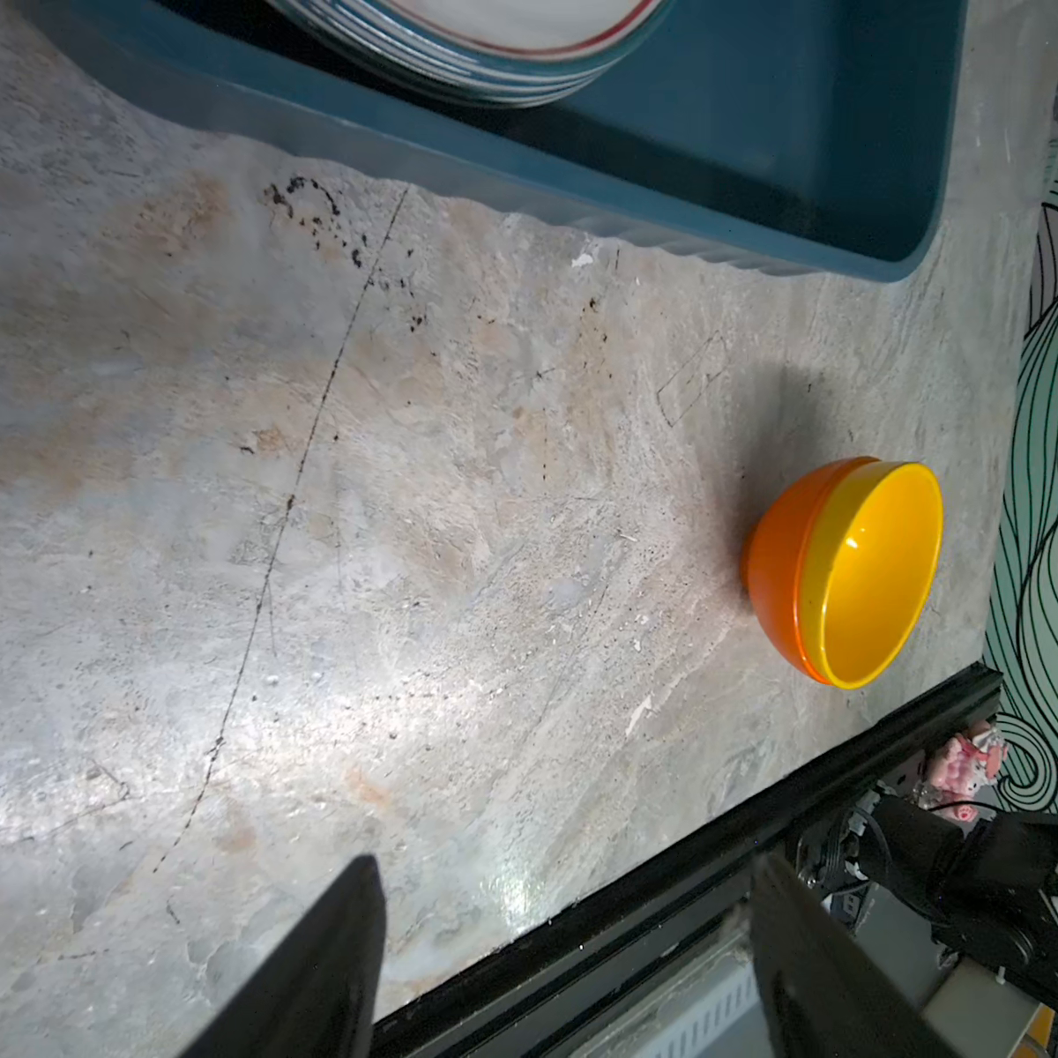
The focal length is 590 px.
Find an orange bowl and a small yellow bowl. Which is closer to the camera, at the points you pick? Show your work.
Orange bowl: pixel (778, 568), depth ≈ 29.0 cm
Small yellow bowl: pixel (877, 573), depth ≈ 34.0 cm
Comparison: 29.0 < 34.0
Closer: orange bowl
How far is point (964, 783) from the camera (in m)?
0.52
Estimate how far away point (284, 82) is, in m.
0.11
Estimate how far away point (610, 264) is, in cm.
25.5
